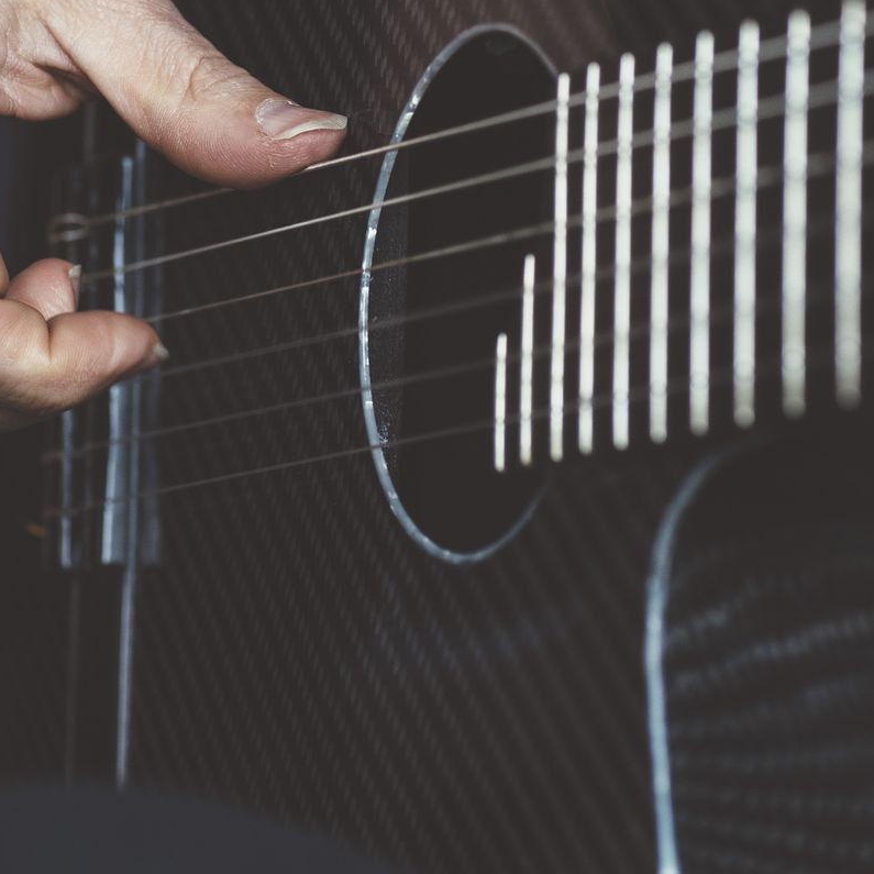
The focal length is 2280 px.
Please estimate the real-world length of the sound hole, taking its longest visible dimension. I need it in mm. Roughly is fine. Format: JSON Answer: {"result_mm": 89}
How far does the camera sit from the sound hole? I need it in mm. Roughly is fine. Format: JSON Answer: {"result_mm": 389}
